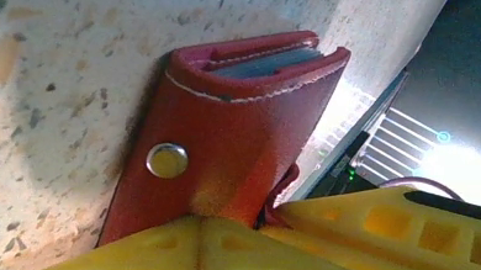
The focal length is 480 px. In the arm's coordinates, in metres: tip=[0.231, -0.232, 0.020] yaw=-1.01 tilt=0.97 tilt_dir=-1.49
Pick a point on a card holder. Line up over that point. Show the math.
Card holder: at (220, 139)
Going straight down, the gripper lands at: (139, 199)
Gap right in the image ≈ 0.009 m
Gap up in the image ≈ 0.022 m
Image right, in the arm's axes = (cos(yaw), sin(yaw)) = (cos(-1.01), sin(-1.01)) = (0.532, -0.847)
Image up, in the arm's axes = (-sin(yaw), cos(yaw)) = (0.847, 0.532)
Move = gap right * image right + gap up * image up = 0.009 * (0.532, -0.847) + 0.022 * (0.847, 0.532) = (0.023, 0.004) m
Goal = tip + move = (0.231, -0.232) + (0.023, 0.004) = (0.254, -0.228) m
Distance to move = sqrt(0.023^2 + 0.004^2) = 0.023 m
Already lined up (within 0.02 m)? 0.023 >= 0.02, so no
